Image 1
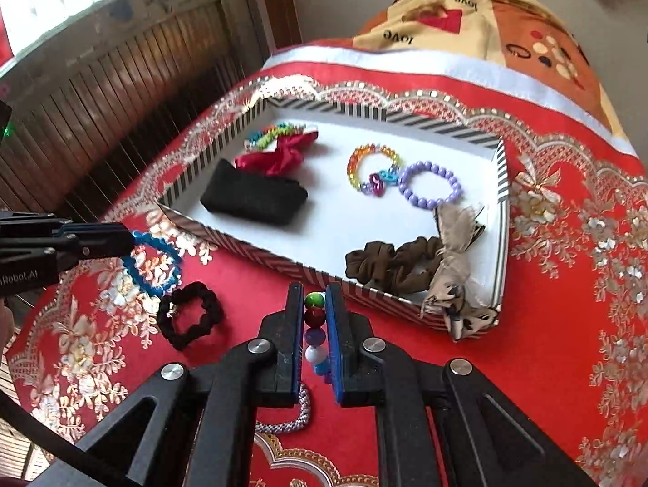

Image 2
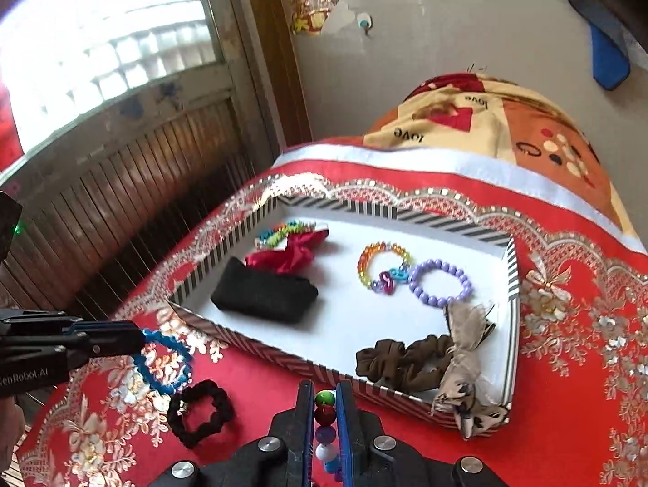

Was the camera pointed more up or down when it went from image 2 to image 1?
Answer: Down
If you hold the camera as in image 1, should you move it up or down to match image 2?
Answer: Up
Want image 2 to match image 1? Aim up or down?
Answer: Down
